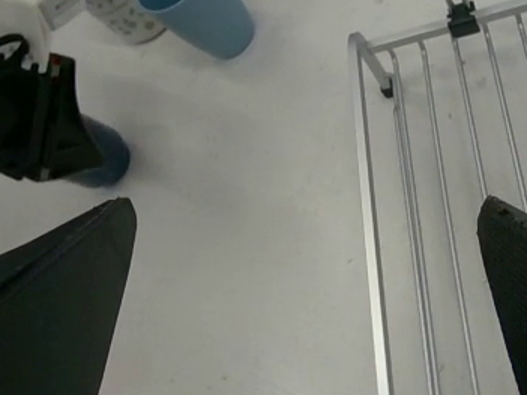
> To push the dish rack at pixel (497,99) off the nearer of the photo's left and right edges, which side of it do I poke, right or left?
left
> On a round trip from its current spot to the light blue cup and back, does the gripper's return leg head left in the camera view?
no
